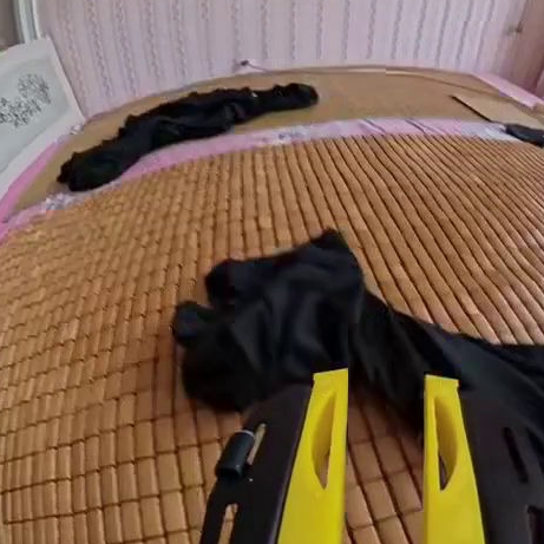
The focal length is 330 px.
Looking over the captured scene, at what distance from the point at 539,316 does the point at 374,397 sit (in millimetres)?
299

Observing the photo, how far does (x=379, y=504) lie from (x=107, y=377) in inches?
15.46

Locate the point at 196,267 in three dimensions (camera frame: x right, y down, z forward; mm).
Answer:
(-125, -11, 570)

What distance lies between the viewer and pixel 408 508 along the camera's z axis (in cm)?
24.5

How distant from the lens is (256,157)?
868 millimetres

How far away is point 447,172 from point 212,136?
2.287 ft

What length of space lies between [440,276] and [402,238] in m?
0.11

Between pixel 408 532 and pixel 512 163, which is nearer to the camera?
pixel 408 532

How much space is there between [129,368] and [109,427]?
0.279ft

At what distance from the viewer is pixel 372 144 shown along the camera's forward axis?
86.4cm

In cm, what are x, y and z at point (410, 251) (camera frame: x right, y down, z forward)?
(22.3, -4.0, 52.5)

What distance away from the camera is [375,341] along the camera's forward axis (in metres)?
0.36

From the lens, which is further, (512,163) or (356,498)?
(512,163)

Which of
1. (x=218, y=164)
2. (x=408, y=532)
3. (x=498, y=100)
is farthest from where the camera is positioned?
(x=498, y=100)

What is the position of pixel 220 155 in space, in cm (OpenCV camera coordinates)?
(-15.1, -31.5, 91.7)

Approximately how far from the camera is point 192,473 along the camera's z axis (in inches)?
12.59

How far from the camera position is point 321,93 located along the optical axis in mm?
1308

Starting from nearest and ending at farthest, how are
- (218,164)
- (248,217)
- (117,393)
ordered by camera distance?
(117,393)
(248,217)
(218,164)

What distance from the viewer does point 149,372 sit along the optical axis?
0.43 meters

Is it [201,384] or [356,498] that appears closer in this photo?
[356,498]

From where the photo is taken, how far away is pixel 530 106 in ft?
4.08

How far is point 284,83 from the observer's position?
4.971 feet

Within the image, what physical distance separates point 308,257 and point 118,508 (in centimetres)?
40.0
